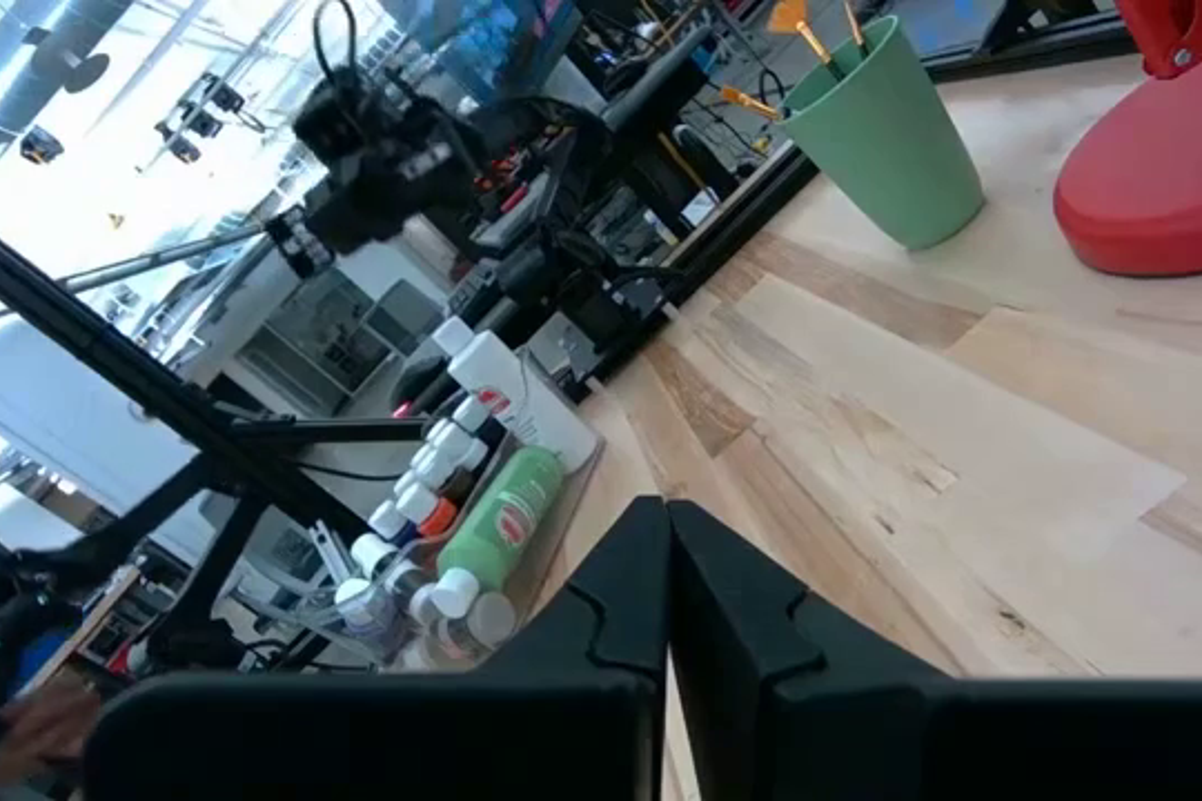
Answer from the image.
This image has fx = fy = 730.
**Moving sideways, through which edge could the green cup leave the frame only after the longer trip: left or right?**
left

**Which side of the frame, left or right, would you cut away to lose the green cup while keeping the bottle @ (488, 368)?**
right

**If an editor dragged the two together until they overlapped, respecting occlusion by depth, which of the bottle @ (488, 368) or the green cup would stay fully visible?**
the green cup

**Does reaching the green cup with the camera take a longer move than reaching the bottle @ (488, 368)?**
no

